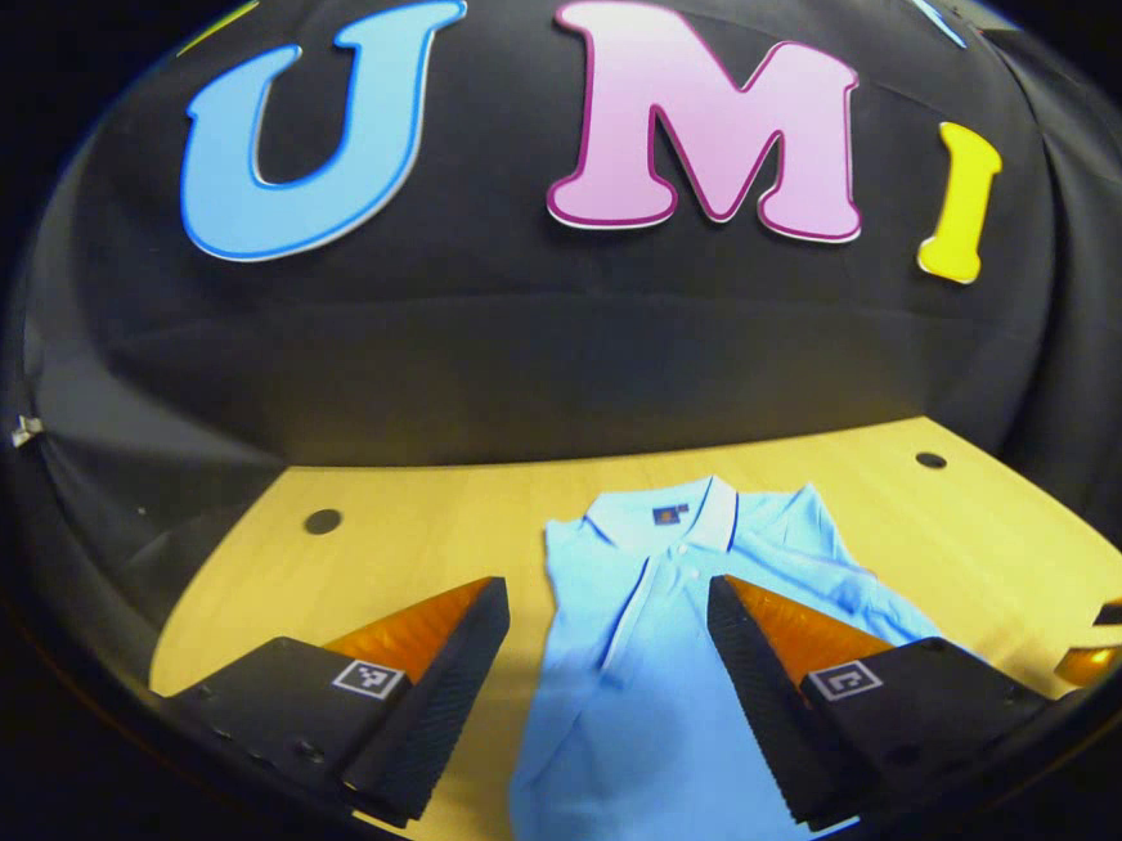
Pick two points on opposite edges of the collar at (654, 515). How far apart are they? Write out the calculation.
Physical size ≈ 15.6 cm
Opposite edges: (586, 516), (736, 514)
Size in pixels = √((736 − 586)² + (516 − 514)²) = 150 px
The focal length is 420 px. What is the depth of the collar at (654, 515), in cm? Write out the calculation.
Depth = focal length × physical size / size in pixels = 420 × 15.6 / 150 = 43.7 cm
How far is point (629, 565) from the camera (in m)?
0.34
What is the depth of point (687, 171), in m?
0.32
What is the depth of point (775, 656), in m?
0.09
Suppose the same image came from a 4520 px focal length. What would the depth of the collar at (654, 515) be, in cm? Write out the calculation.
Depth = focal length × physical size / size in pixels = 4520 × 15.6 / 150 = 470.1 cm
